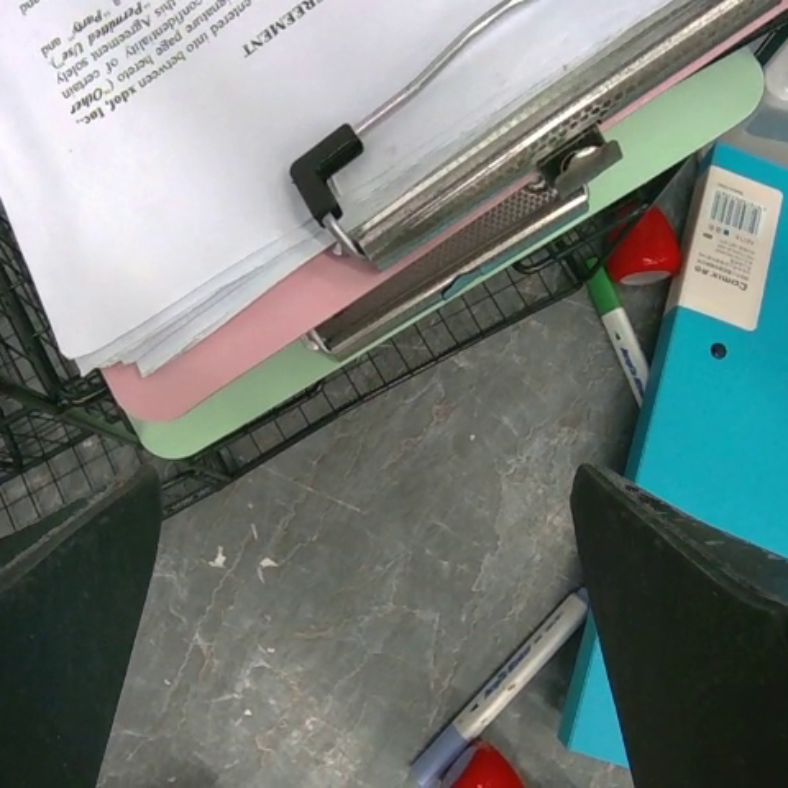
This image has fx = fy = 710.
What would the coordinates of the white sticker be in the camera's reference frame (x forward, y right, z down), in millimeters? [351, 171, -54]
